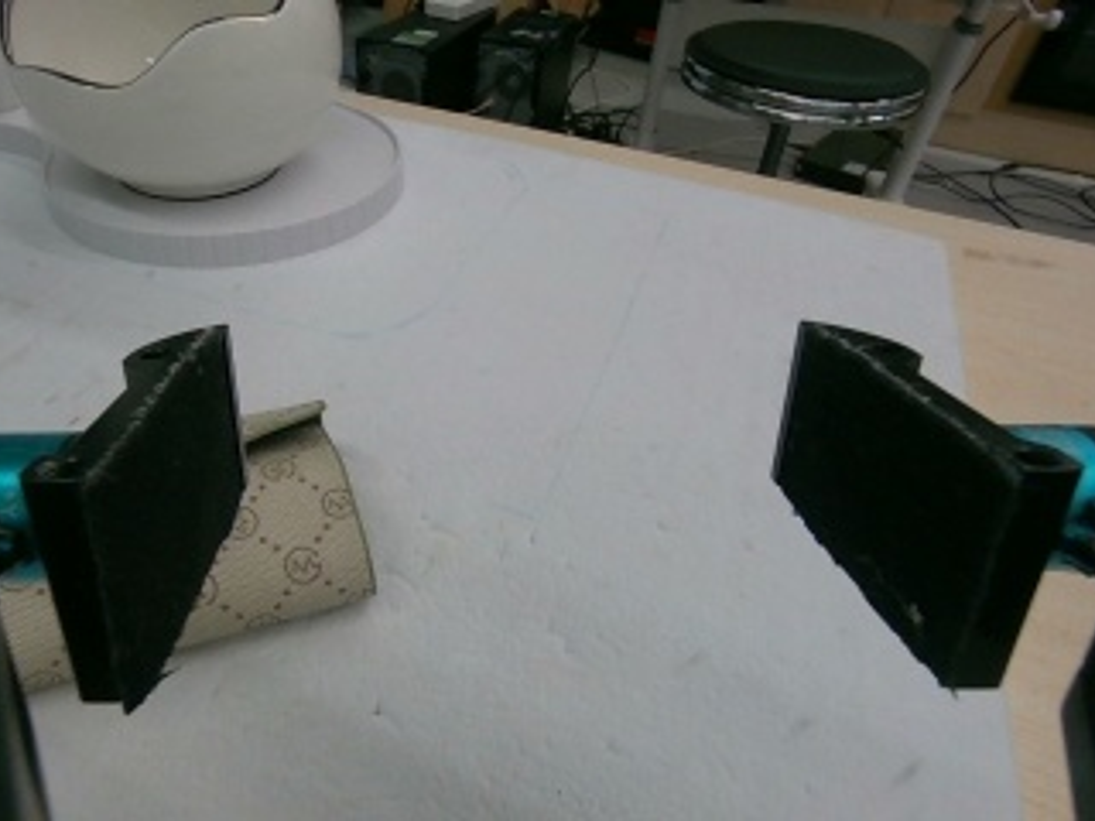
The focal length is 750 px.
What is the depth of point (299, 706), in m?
0.17
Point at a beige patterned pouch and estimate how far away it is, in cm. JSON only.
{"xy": [292, 562], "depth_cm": 17.4}
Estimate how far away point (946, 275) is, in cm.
32.1
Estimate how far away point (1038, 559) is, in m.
0.07
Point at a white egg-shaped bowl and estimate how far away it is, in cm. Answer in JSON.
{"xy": [186, 118], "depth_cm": 27.5}
